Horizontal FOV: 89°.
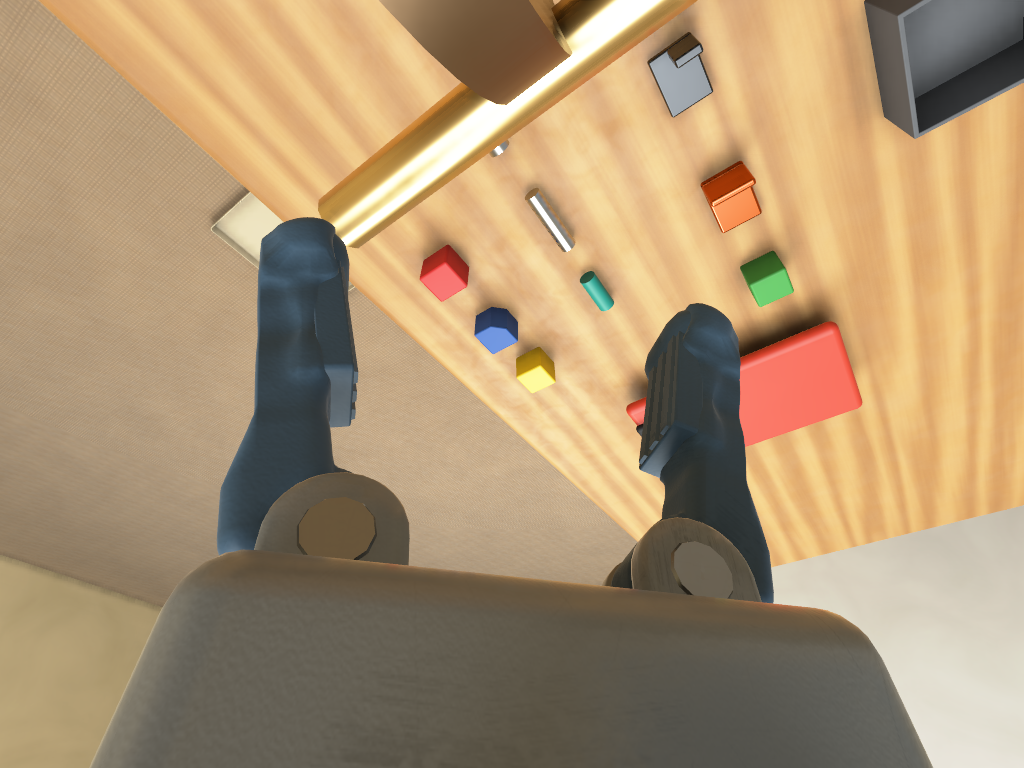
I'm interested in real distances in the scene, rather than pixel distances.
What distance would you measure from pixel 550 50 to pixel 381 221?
0.416 ft

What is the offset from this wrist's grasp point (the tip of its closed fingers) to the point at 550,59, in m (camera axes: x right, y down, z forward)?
(0.014, -0.095, 0.061)

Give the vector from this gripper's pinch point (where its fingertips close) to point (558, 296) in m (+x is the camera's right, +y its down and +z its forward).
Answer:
(0.058, -0.089, 0.521)

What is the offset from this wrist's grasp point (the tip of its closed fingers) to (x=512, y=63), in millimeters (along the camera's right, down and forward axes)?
(0, -85, 48)

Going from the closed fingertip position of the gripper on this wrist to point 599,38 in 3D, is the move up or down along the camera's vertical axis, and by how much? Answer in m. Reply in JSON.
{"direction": "up", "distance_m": 0.120}

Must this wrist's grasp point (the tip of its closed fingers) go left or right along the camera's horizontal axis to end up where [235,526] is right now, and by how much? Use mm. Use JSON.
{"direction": "left", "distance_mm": 33}

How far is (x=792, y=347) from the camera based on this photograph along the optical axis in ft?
2.09

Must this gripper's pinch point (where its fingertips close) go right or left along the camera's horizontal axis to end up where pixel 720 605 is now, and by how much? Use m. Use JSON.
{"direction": "right", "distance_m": 0.022}

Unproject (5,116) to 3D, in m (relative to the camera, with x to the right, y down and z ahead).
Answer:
(-1.203, -0.635, 1.229)

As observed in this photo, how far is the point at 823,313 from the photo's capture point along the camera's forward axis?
2.168 feet

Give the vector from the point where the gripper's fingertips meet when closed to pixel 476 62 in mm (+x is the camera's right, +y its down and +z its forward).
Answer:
(-11, -80, 39)

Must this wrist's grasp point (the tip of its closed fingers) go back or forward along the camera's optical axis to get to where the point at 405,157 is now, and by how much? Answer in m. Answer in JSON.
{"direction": "forward", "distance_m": 0.124}

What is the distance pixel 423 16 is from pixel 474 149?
103 mm

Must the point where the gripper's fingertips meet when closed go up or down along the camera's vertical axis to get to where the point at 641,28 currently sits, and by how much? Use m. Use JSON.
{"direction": "up", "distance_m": 0.123}

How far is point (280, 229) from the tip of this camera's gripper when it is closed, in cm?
5.0

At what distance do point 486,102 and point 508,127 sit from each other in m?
0.01

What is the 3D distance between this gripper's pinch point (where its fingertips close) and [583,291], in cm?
53.1

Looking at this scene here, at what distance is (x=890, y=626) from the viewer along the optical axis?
1.85 m

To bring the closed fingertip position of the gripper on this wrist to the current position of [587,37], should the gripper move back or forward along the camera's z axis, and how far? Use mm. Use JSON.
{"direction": "forward", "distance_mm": 87}

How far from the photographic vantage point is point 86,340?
1.74 metres
